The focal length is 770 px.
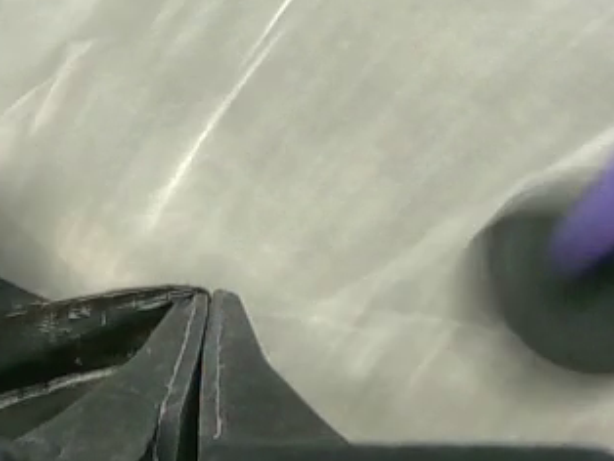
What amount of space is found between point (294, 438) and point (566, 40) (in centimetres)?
49.5

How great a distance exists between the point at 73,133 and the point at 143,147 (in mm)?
43

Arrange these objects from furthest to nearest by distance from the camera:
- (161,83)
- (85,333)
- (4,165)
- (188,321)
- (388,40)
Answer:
(388,40) > (161,83) > (4,165) > (85,333) > (188,321)

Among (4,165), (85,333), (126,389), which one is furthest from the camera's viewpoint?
(4,165)

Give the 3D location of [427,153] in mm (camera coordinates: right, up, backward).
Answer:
(73, 48, -479)

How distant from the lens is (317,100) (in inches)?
18.81

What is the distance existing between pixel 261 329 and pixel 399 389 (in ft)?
0.28

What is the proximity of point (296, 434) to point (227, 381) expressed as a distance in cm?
1.8

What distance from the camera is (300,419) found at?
0.280 feet

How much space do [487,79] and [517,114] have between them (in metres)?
0.03

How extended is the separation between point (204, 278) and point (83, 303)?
0.07 meters

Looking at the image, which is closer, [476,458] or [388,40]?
[476,458]

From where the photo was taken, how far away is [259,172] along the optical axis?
45.9cm

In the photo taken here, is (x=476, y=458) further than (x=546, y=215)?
No

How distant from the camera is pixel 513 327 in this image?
441mm

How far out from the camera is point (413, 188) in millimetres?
472

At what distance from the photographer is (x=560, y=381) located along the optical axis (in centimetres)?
44.3

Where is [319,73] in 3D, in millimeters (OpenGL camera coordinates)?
(7, 99, -483)

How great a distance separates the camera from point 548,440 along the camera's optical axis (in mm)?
443

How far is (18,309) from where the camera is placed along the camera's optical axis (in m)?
0.40

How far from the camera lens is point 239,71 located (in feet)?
1.56

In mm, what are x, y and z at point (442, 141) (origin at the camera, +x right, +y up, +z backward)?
(83, 55, -483)
